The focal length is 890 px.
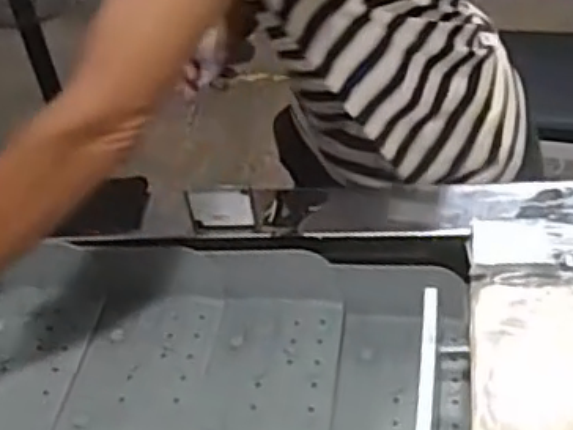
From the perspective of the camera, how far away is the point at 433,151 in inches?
36.86

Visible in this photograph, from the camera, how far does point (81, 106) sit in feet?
2.104

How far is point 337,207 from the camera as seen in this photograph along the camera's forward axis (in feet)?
3.028

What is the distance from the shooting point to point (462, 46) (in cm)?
91.1

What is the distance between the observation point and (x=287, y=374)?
826 millimetres

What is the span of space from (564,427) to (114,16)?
44.4 centimetres

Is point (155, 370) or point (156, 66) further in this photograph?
point (155, 370)

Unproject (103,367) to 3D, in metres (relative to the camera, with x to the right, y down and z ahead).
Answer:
(-0.171, 0.140, 0.854)

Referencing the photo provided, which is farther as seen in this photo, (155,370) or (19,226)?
(155,370)

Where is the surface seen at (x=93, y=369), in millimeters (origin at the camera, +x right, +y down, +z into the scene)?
(-180, 142, 856)

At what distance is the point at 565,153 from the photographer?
7.275 ft

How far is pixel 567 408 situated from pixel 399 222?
267 mm

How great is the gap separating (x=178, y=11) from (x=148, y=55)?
39 mm

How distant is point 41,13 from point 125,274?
0.786 metres

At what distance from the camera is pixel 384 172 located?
96.4 centimetres

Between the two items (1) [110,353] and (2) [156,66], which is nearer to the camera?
(2) [156,66]

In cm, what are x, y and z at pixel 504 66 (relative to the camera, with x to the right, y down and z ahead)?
(24.7, -16.8, 98.8)

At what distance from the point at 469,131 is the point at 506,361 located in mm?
314

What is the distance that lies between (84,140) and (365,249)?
0.324 metres

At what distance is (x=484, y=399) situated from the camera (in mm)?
691

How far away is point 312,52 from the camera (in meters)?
0.815
